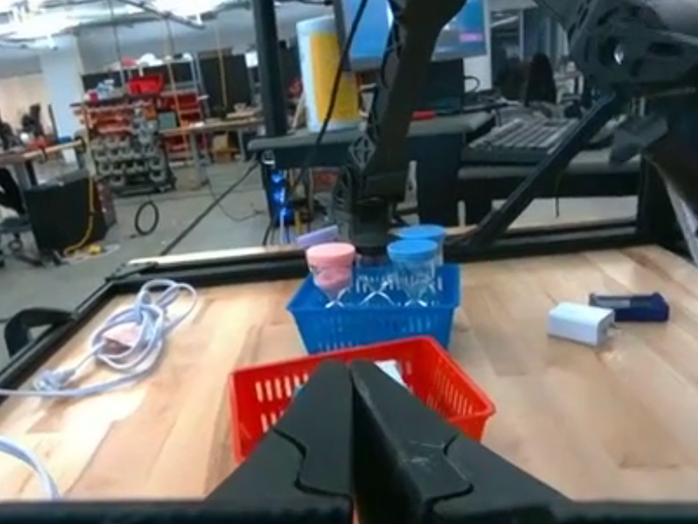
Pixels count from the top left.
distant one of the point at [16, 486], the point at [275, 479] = point at [16, 486]
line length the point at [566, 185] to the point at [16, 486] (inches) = 35
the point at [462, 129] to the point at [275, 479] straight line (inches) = 40
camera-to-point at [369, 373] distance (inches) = 4
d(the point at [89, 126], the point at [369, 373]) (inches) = 197
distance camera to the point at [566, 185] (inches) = 38
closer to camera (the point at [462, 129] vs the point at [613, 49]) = point at [613, 49]
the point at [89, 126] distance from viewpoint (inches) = 177
